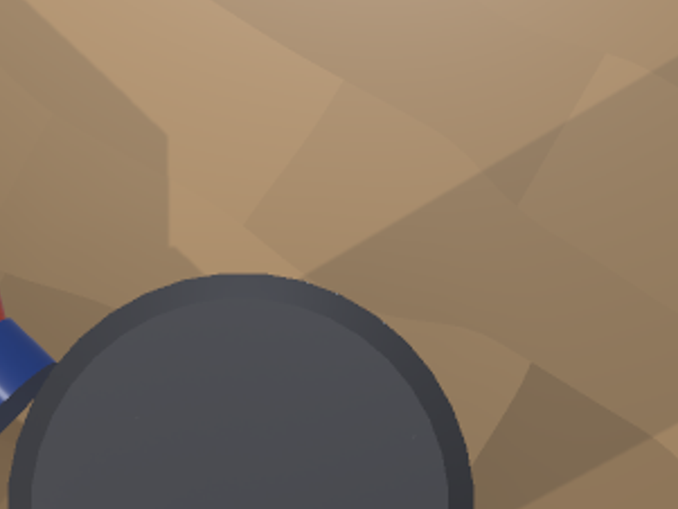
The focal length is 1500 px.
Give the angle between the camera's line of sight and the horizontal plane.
about 83°
